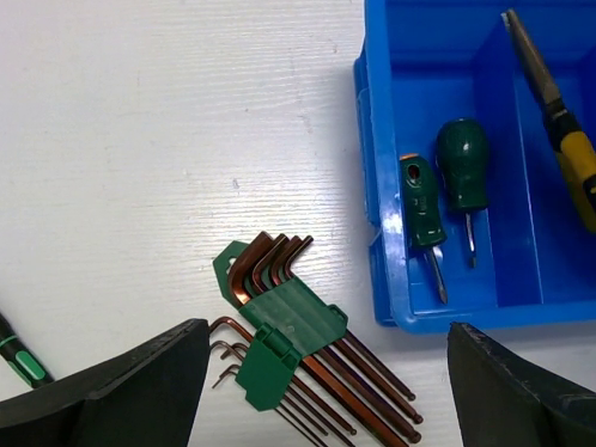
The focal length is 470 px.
**Would the fingertips go beyond being level with the slim screwdriver seen at column 419, row 182 if the gripper moved 10 in the way it points?
A: No
B: Yes**
B

**Which direction, right or left, gets the green holder seen at column 295, row 325 over to the slim screwdriver seen at column 419, row 182?
A: right
B: left**
A

**To reach the blue tray seen at column 436, row 65, does the green holder seen at column 295, row 325 need to go left or right, judging by the image?
A: right
B: left**
A

**Pick down or up: on screen, which way is the slim screwdriver seen at column 419, row 182 from the blue tray seen at column 436, row 65?
A: up
B: down**
B

**In the image, does the green holder seen at column 295, row 325 appear up or down from the slim screwdriver seen at column 419, row 182?
A: up
B: down**
B

